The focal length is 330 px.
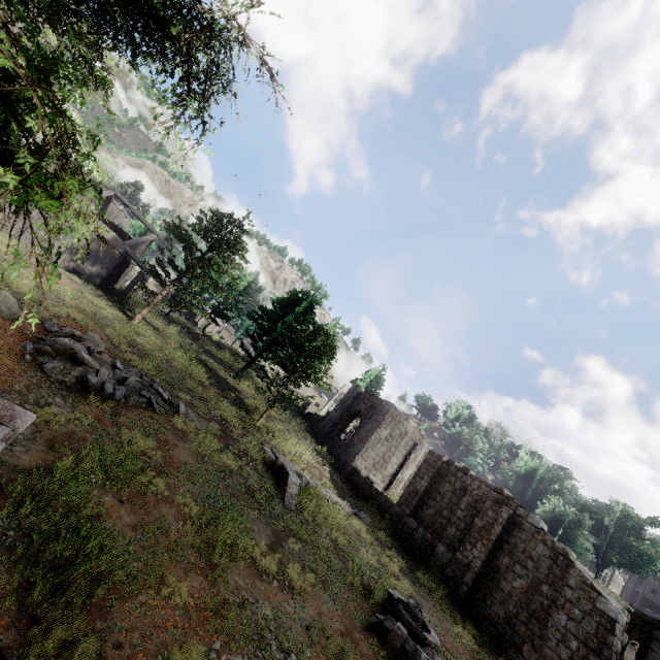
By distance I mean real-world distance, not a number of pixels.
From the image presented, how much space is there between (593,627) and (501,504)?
5489 millimetres

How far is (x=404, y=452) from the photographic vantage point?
28844 millimetres

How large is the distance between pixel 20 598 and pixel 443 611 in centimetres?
1554

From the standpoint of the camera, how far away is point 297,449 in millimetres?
21156

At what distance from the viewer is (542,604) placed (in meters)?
14.2

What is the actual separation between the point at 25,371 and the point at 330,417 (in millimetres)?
24005

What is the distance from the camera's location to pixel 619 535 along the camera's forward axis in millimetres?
44531

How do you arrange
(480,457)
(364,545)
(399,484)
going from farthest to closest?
(480,457), (399,484), (364,545)

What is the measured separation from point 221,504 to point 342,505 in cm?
982

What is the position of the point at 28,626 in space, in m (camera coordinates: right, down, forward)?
(-4.48, 4.40, 4.90)

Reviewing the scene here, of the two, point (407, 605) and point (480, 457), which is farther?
point (480, 457)

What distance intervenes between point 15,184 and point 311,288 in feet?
99.3

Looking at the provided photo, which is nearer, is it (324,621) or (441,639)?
(324,621)

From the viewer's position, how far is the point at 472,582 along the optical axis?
1606cm

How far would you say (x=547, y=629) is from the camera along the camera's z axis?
44.6 feet

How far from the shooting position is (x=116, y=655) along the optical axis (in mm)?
5289

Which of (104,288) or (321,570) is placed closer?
(321,570)

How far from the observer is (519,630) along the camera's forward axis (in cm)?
1411

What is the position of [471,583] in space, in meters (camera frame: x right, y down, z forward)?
(6.88, 12.27, 16.00)

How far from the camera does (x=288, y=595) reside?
9.18 metres

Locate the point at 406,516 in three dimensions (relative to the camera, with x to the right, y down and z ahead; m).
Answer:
(4.81, 11.65, 20.66)

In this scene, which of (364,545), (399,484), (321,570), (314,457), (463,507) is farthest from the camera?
(399,484)

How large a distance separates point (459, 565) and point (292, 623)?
40.3 ft
